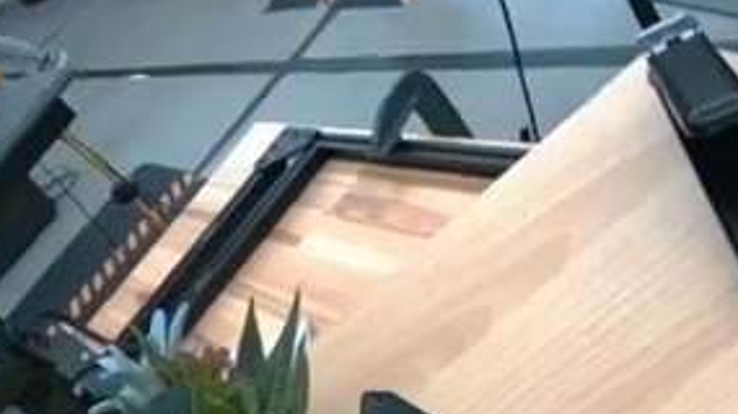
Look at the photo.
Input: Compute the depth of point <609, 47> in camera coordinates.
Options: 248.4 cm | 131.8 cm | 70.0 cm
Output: 248.4 cm
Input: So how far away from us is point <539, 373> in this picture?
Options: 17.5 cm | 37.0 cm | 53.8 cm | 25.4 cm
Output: 37.0 cm
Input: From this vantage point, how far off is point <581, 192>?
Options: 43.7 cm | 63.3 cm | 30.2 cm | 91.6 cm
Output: 43.7 cm
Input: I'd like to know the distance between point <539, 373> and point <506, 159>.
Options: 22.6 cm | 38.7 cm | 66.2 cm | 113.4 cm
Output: 38.7 cm
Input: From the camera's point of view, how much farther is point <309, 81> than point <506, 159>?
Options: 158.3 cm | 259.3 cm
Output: 259.3 cm
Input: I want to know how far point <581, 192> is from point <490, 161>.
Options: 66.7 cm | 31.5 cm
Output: 31.5 cm
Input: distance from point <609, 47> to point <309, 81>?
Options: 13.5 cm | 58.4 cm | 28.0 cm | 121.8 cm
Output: 121.8 cm
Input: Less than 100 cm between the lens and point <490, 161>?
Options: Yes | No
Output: Yes
